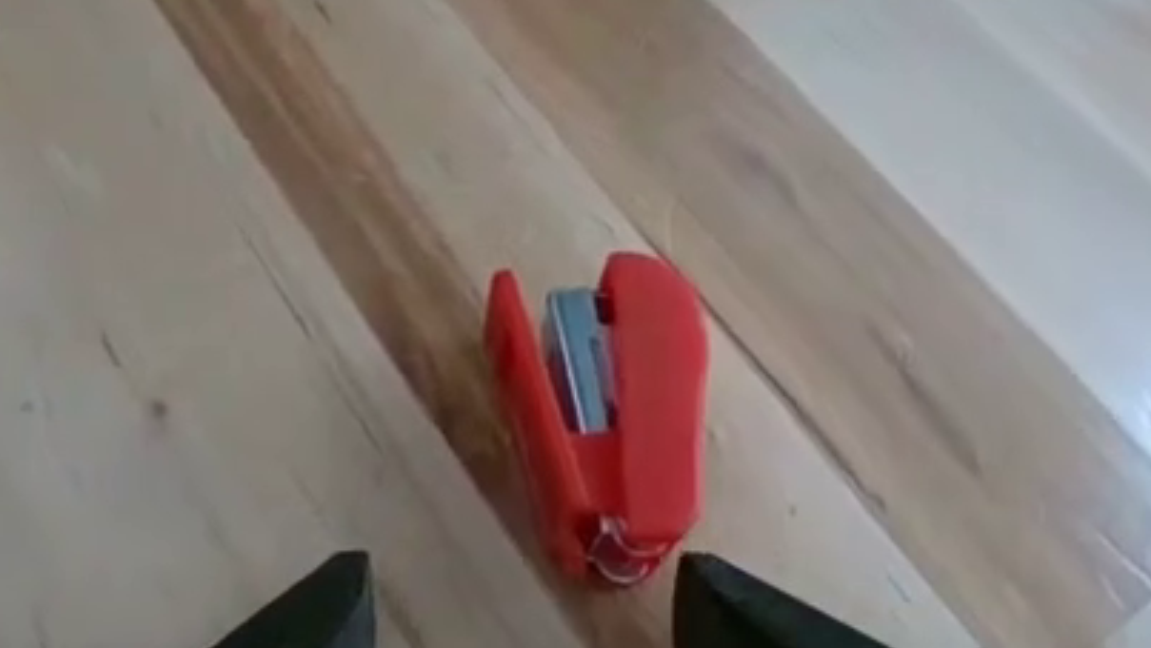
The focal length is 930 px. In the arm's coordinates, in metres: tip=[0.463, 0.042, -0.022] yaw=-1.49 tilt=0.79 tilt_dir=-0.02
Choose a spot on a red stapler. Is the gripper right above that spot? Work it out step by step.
Red stapler: at (601, 406)
Where the gripper would land: (527, 607)
Gap right in the image ≈ 0.007 m
Gap up in the image ≈ 0.020 m
Image right, in the arm's axes = (cos(yaw), sin(yaw)) = (cos(-1.49), sin(-1.49)) = (0.081, -0.997)
Image up, in the arm's axes = (-sin(yaw), cos(yaw)) = (0.997, 0.081)
Move = gap right × image right + gap up × image up = 0.007 × (0.081, -0.997) + 0.020 × (0.997, 0.081) = (0.021, -0.005) m
Goal = tip + move = (0.463, 0.042) + (0.021, -0.005) = (0.484, 0.037) m
Distance to move = √(0.021² + (-0.005)²) = 0.022 m
Lined up (within 0.02 m)? 0.022 ≥ 0.02, so no
